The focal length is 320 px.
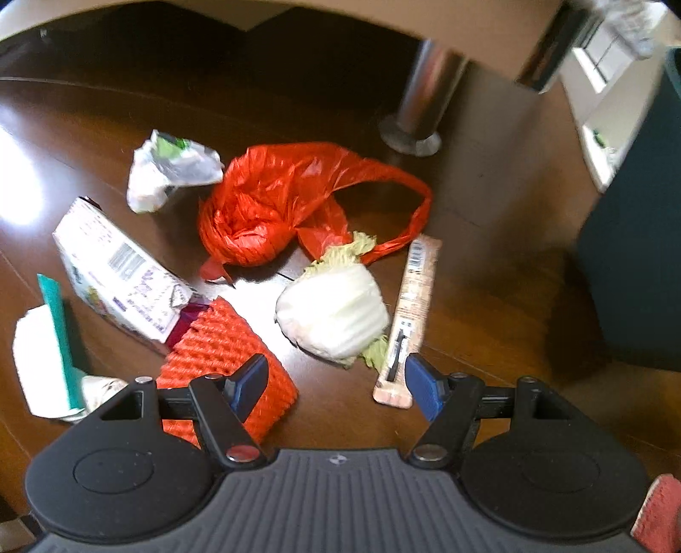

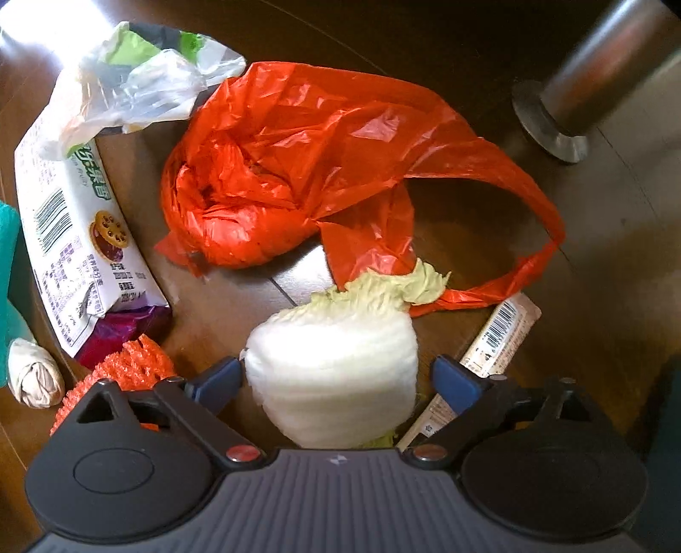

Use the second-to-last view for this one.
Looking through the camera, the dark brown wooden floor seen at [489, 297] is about 28.1 cm away.
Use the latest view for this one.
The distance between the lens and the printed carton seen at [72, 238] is 11.0 cm.
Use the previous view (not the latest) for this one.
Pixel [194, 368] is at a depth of 16.8 cm.
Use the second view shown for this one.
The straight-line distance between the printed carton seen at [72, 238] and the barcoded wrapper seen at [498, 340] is 21.0 cm.
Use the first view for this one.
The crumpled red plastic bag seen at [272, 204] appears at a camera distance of 23.5 cm.
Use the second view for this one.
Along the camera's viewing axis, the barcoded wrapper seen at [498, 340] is 14.6 cm out.
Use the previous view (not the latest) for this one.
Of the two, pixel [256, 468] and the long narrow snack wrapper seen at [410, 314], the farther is the long narrow snack wrapper seen at [410, 314].
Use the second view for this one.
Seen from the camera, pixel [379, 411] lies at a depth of 12.5 cm.
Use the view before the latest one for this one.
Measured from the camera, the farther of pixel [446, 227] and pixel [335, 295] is pixel [446, 227].
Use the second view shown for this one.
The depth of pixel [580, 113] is 14.1 cm.
